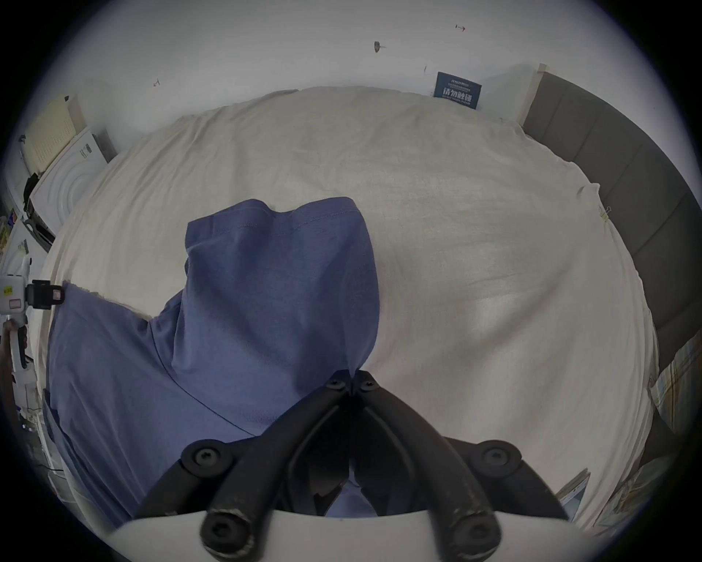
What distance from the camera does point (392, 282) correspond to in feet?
0.480

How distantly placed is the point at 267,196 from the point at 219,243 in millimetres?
74

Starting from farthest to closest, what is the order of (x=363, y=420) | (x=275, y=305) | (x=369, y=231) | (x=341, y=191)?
1. (x=341, y=191)
2. (x=369, y=231)
3. (x=275, y=305)
4. (x=363, y=420)

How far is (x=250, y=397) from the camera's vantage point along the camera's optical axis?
0.107m

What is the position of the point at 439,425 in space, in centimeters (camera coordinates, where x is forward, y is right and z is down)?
(10.3, 5.6, 9.1)

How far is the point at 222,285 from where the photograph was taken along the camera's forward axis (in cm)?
13.6

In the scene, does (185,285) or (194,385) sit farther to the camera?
(185,285)

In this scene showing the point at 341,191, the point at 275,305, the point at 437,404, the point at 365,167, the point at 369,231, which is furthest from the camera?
the point at 365,167

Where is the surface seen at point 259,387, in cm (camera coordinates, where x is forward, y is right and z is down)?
(11.0, -5.7, 6.6)

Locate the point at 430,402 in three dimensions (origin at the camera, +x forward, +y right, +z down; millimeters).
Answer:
(110, 50, 76)

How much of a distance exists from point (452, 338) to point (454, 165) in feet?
0.734

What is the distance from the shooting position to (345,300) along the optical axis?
13.3 cm

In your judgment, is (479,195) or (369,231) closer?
(369,231)

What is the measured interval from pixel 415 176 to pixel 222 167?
0.837 feet

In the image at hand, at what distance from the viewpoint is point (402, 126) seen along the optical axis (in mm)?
285

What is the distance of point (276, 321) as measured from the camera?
0.425 ft

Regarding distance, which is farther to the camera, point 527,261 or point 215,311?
point 527,261

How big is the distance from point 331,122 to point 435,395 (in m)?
0.401

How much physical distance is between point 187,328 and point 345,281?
0.127 metres

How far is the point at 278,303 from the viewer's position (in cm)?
13.6

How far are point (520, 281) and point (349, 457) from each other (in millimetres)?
186

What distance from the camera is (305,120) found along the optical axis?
298mm

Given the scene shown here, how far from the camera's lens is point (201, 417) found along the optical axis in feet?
0.340
